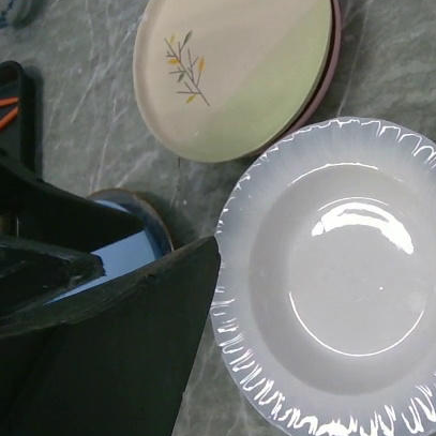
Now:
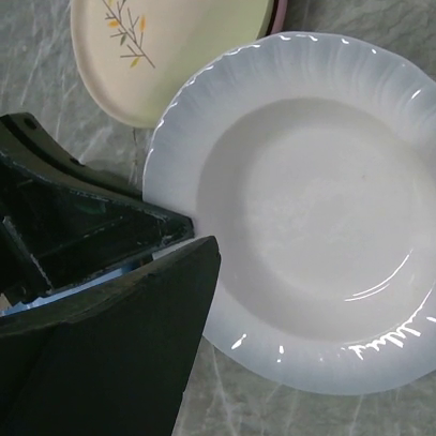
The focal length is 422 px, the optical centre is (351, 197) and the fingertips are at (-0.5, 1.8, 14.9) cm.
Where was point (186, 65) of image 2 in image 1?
[240, 107]
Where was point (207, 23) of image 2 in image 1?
[263, 70]
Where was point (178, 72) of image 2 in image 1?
[231, 113]
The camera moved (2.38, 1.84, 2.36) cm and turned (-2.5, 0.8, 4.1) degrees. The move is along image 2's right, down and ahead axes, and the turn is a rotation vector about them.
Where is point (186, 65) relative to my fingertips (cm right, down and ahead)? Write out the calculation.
Same point in image 1: (240, 107)
Lens distortion: small
Corrected for the turn = (240, 107) rotated by (2.5, -0.8, -4.1) degrees = (226, 96)
Shift in x = 226 - 186 = 40 px
Pixels from centre = 226 - 351 = -125 px
Depth = (focal length * move right - pixels from centre * move ahead) / shift = (422 * 2.38 - (-125) * 2.36) / 40 = (1004.36 - (-295)) / 40 = 1299.36 / 40 = 32.5 cm
Right of the camera = (x - centre x) * depth / focal length = (186 - 351) * 32.5 / 422 = -12.7 cm
Down from the camera = (y - centre y) * depth / focal length = (65 - 197) * 32.5 / 422 = -10.2 cm
Offset = (right, down, depth) - fingertips = (-12.7, -10.2, 32.5) - (-0.5, 1.8, 14.9) = (-12.2, -12.0, 17.6) cm
Would closing now pinch that exact spot? no
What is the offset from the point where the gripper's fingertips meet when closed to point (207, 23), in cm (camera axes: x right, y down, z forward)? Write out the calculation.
Same point in image 1: (263, 70)
Lens distortion: small
Corrected for the turn = (263, 70) rotated by (2.5, -0.8, -4.1) degrees = (246, 56)
Shift in x = 246 - 207 = 39 px
Pixels from centre = 246 - 351 = -105 px
Depth = (focal length * move right - pixels from centre * move ahead) / shift = (422 * 2.38 - (-105) * 2.36) / 39 = (1004.36 - (-247.8)) / 39 = 1252.16 / 39 = 32.1 cm
Right of the camera ≈ -11.0 cm
Down from the camera ≈ -13.4 cm
Offset = (right, down, depth) - fingertips = (-11.0, -13.4, 32.1) - (-0.5, 1.8, 14.9) = (-10.5, -15.2, 17.2) cm
Would closing now pinch that exact spot? no
